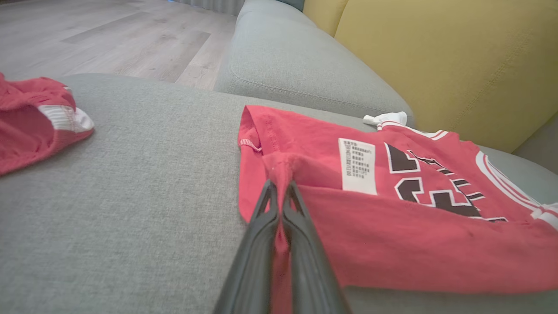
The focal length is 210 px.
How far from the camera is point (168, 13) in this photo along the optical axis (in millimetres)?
2174

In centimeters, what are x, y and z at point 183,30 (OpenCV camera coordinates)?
(-84.0, -119.8, 183.7)

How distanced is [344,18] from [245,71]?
1.10m

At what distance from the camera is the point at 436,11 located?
0.63m

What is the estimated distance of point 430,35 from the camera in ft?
2.09

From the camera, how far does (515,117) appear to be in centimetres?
51.6

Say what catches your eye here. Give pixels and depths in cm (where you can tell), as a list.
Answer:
- garment (392, 226)
- yellow back cushion (436, 56): 60.7 cm

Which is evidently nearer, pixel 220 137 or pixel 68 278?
pixel 68 278

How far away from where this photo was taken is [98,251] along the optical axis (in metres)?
0.12

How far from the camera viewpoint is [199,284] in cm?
12.1

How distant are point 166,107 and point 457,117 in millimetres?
677

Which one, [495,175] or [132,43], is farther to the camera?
[132,43]

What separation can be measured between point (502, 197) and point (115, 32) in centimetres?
208.5

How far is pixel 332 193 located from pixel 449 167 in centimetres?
24.9

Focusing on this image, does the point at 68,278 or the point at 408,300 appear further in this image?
the point at 408,300

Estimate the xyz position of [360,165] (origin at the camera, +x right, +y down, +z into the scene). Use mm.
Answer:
(48, 0, 125)

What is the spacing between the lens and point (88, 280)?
11.0 centimetres

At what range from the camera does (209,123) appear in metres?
0.24
